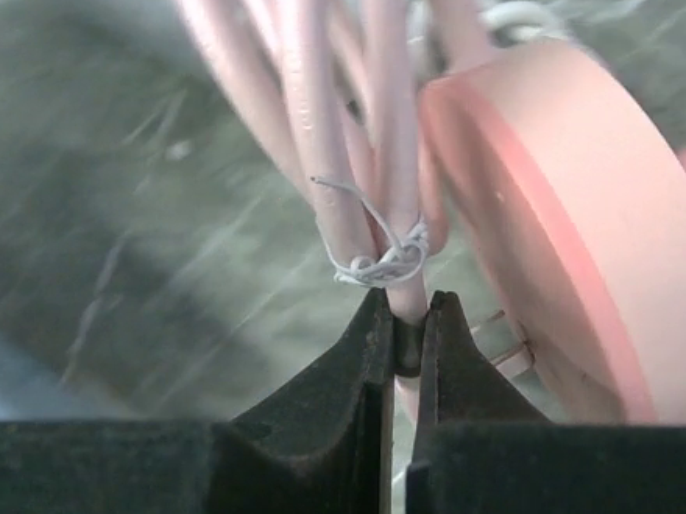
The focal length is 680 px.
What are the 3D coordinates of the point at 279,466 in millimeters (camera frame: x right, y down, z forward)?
(-4, 13, 45)

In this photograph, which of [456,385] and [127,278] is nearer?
[456,385]

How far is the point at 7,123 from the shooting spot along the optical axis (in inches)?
11.31

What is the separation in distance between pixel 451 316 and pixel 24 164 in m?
0.22

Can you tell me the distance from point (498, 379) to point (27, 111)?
252 mm

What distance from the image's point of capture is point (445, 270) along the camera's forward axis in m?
0.22

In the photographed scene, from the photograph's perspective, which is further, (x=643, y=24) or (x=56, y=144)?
(x=56, y=144)

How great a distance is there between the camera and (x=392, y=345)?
0.11 meters

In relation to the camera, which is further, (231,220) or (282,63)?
(231,220)

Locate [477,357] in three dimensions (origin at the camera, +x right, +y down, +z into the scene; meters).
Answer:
(0.020, 0.015, 0.101)

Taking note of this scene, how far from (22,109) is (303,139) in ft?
0.73

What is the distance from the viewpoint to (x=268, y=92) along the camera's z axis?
10.8 centimetres

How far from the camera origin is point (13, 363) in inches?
8.62

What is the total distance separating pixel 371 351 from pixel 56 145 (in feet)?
0.71

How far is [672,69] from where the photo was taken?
7.68 inches

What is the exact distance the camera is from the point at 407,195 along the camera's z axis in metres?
0.11

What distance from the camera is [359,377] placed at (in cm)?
9.4
